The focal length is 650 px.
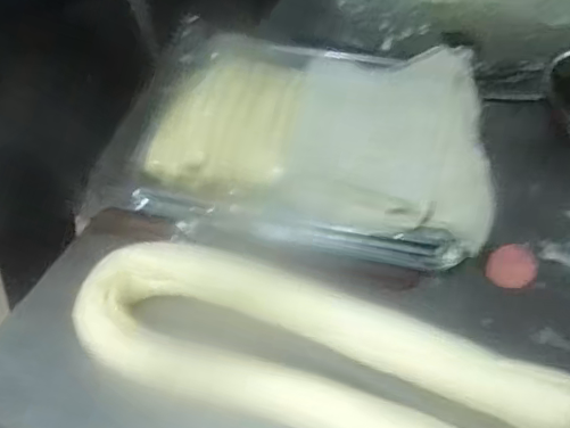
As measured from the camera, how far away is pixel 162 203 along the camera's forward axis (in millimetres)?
704

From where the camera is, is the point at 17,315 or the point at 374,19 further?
the point at 374,19

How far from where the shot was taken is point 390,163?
66.6cm

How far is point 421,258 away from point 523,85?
38.7 centimetres

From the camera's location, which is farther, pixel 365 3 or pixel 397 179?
pixel 365 3

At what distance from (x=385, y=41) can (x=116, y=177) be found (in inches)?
18.89

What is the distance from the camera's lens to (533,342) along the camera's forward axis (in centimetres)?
65.4

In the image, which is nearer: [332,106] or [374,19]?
[332,106]

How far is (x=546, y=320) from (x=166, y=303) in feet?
1.312

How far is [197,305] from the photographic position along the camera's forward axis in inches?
26.95

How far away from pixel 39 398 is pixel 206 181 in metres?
0.275

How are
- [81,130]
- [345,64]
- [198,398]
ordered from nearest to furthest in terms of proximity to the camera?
[198,398]
[345,64]
[81,130]

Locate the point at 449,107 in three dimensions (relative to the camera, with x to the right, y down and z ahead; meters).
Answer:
(0.184, -0.118, 0.714)

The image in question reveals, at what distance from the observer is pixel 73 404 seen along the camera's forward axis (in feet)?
2.092

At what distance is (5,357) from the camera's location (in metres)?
0.648

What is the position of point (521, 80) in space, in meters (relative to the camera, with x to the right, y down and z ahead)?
(0.340, -0.192, 0.920)

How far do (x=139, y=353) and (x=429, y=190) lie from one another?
0.336 meters

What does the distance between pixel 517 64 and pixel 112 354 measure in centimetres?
69.0

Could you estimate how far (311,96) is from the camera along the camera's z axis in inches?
28.31

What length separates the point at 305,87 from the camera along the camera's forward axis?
0.731m

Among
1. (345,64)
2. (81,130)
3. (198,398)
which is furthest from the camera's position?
(81,130)

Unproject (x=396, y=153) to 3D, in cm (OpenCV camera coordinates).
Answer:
(11.6, -6.4, 67.1)

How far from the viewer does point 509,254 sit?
2.360 feet
